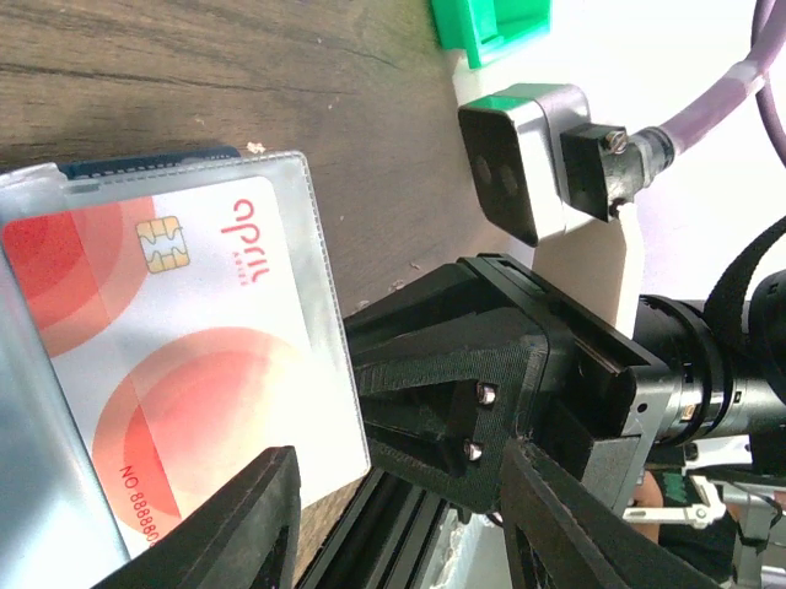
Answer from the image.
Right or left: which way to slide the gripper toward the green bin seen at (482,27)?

right

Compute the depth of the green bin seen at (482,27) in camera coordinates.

33.6 cm

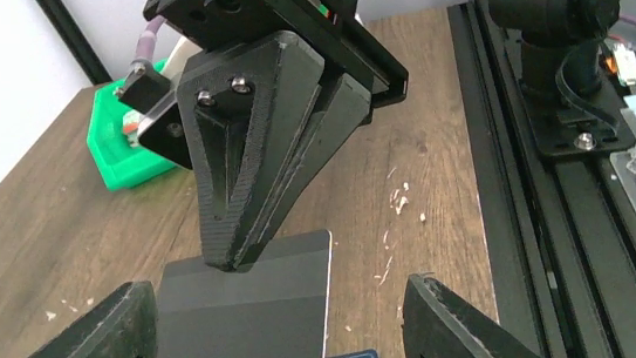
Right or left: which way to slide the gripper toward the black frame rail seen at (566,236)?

right

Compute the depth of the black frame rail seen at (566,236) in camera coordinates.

33.5 cm

